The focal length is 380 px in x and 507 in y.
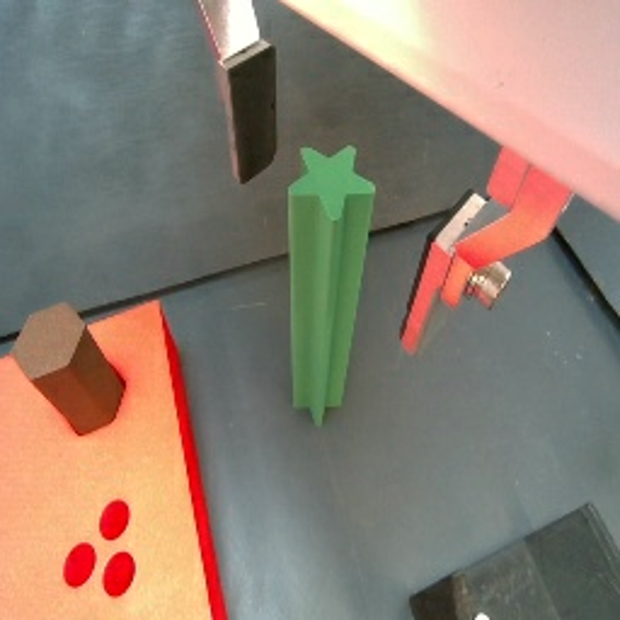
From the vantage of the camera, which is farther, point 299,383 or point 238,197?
point 238,197

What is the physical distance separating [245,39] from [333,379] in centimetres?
16.2

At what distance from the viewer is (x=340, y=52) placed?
30.6cm

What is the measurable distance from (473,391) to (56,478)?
10.58 inches

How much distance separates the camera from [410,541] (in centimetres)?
23.3

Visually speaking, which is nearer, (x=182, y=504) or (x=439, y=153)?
(x=182, y=504)

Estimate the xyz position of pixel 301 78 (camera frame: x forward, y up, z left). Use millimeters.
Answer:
(303, 141, 1)

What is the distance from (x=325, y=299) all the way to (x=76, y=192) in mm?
219

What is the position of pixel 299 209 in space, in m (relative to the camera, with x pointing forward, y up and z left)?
(0.154, 0.031, 0.001)

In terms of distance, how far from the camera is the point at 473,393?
27.7cm

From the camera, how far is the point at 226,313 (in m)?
0.306

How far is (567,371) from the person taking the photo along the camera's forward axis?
285 mm

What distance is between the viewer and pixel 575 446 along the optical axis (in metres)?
0.260

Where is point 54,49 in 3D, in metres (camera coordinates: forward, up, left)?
(0.265, 0.139, 0.175)

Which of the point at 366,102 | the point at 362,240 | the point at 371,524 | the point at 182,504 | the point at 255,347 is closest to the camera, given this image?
the point at 362,240

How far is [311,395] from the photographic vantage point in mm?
254

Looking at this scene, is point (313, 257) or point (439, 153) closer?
point (313, 257)

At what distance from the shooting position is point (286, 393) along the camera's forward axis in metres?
0.276

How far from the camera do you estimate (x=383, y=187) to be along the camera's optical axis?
1.088 ft

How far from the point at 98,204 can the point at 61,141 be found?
0.040 metres

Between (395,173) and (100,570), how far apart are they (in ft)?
0.979

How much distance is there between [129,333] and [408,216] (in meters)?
0.240

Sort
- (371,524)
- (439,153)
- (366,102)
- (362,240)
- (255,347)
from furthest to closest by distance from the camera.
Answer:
(439,153)
(366,102)
(255,347)
(371,524)
(362,240)
